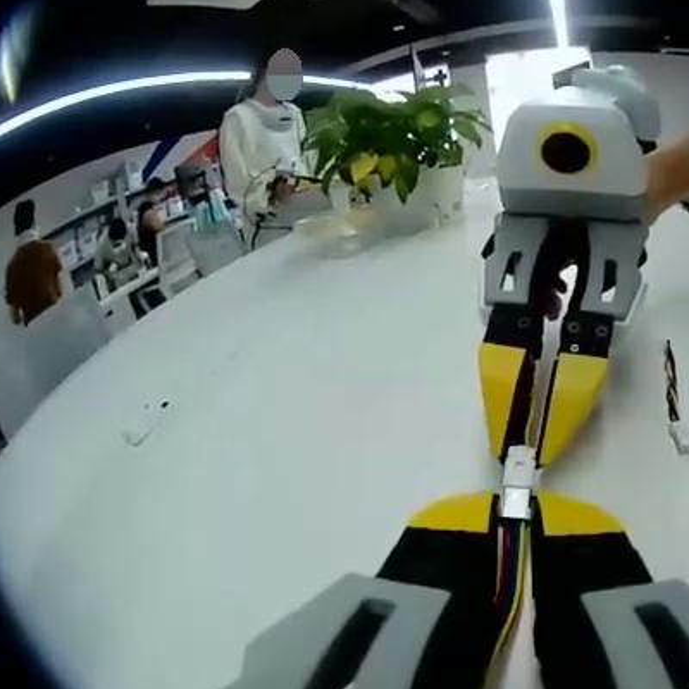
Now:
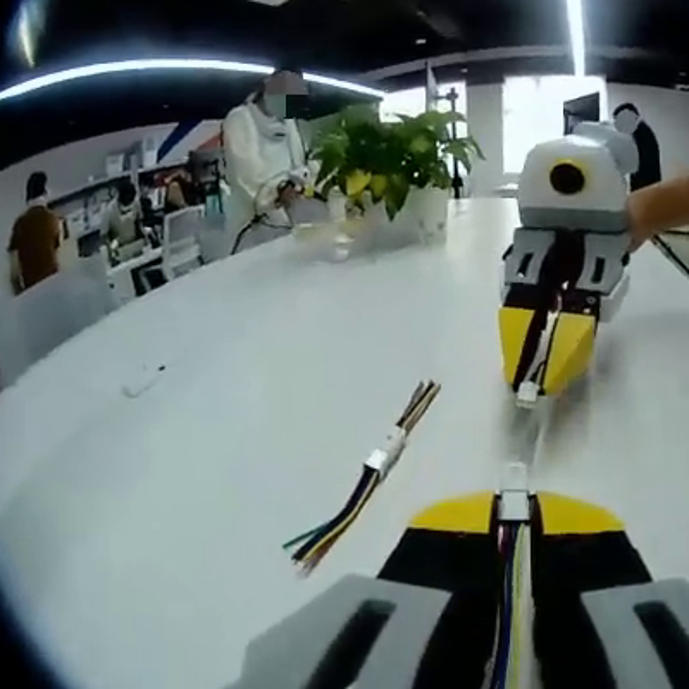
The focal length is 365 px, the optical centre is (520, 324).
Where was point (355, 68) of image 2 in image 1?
[335, 62]
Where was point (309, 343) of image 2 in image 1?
[338, 354]
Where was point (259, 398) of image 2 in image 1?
[290, 436]
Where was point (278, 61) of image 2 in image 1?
[254, 66]
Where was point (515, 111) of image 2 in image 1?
[500, 89]
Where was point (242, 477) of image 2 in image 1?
[293, 556]
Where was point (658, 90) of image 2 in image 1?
[644, 55]
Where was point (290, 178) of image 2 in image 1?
[279, 174]
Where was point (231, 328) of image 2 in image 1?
[239, 345]
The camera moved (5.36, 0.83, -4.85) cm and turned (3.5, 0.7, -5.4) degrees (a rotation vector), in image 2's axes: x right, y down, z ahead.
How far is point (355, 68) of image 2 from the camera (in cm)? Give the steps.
In image 1: (335, 62)
Lens distortion: too large to triangulate
Depth ≈ 393.9 cm
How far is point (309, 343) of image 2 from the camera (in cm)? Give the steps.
In image 1: (338, 354)
Lens distortion: too large to triangulate
Depth ≈ 31.4 cm
